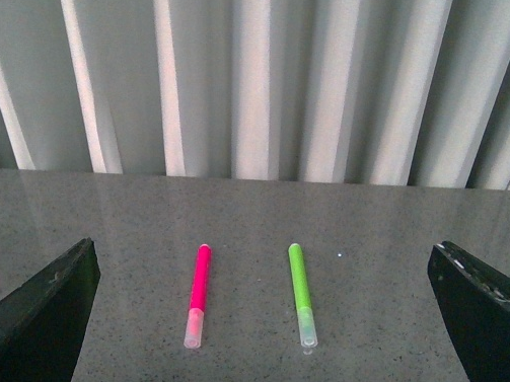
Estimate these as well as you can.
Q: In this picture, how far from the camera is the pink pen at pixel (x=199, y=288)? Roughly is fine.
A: I'd estimate 43 centimetres.
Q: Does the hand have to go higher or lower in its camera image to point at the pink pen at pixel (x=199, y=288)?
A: Down.
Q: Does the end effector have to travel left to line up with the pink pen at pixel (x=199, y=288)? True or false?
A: true
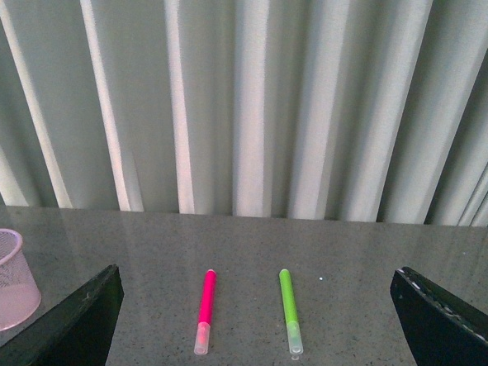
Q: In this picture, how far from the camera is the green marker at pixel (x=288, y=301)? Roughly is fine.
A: I'd estimate 44 centimetres.
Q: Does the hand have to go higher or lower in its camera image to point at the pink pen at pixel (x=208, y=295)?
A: Down.
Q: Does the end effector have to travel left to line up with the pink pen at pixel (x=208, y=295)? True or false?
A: true
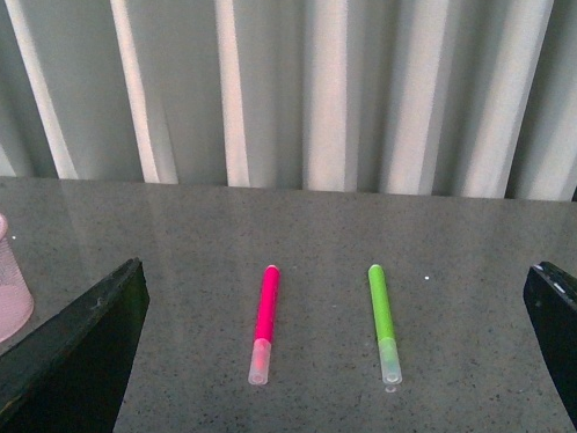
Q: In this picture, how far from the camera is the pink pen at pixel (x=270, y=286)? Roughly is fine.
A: I'd estimate 46 centimetres.
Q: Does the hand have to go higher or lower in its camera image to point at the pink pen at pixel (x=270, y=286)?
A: Down.
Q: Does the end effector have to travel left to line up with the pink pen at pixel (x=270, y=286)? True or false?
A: true
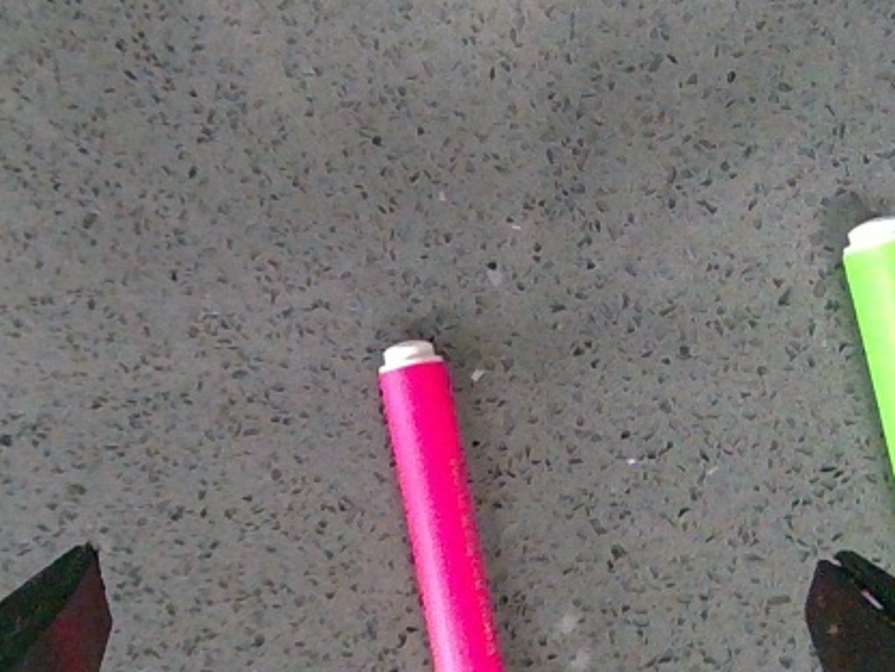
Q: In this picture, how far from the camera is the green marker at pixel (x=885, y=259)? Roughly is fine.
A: I'd estimate 18 centimetres.
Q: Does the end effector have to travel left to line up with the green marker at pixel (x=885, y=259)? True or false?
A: false
